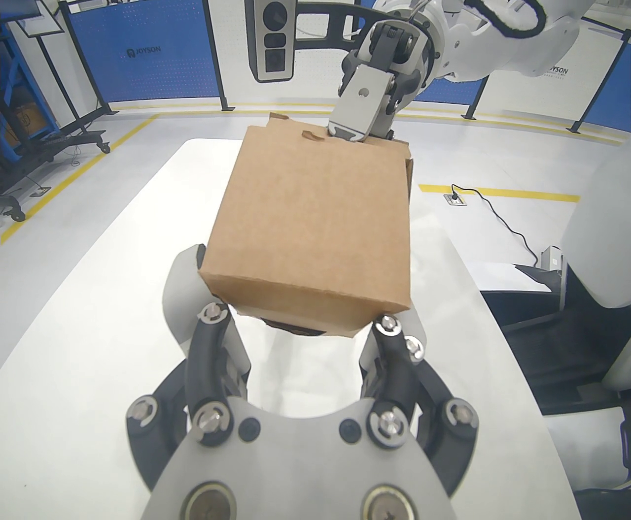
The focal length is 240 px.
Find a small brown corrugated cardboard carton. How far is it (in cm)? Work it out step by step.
Position in the image: (309, 241)
Edges: (220, 208), (410, 250)
Size in the image = sqrt((410 - 220)**2 + (250 - 208)**2) = 195 px
True size ~ 7.9 cm
Depth = focal length * true size / size in the image = 240 * 7.9 / 195 = 9.7 cm
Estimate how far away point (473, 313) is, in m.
0.31
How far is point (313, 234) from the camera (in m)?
0.09
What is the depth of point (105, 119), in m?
2.61
